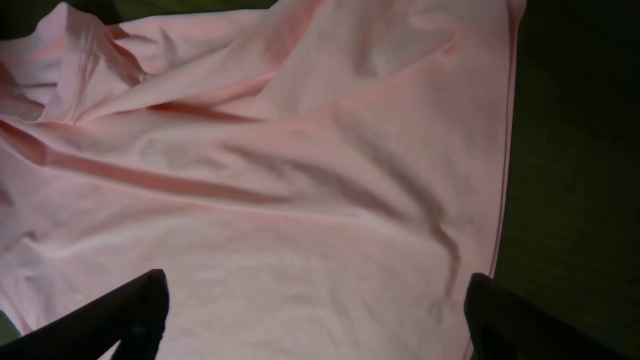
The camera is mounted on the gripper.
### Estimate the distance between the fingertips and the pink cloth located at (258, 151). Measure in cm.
17.0 centimeters

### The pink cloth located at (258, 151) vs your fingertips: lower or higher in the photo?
higher

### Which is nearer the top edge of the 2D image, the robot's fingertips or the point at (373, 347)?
the robot's fingertips

